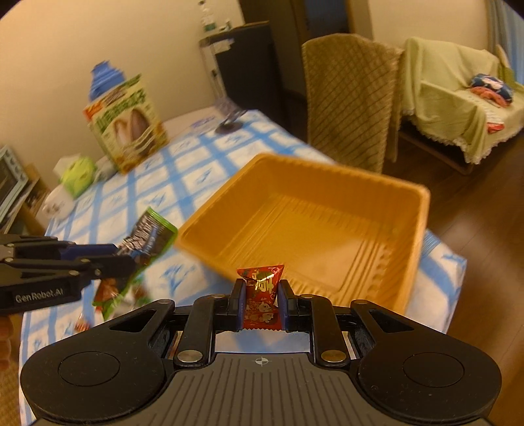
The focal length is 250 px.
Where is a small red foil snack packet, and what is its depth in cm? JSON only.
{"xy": [262, 300], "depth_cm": 12.6}
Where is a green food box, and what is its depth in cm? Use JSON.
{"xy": [128, 125], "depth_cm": 58.0}
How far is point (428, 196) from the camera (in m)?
0.254
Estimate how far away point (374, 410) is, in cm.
3.6
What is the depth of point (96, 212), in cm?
53.5
